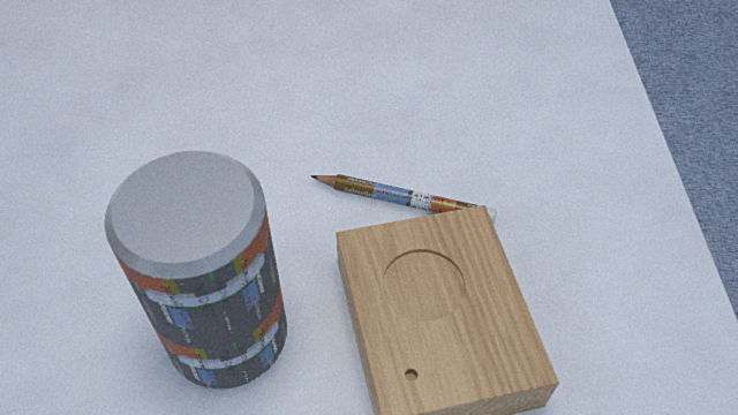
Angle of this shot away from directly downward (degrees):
37
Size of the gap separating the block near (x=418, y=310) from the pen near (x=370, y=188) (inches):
0.3
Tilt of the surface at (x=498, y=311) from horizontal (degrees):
0
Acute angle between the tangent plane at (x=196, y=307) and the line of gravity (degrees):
0
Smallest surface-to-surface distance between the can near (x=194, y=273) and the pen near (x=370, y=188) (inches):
3.3
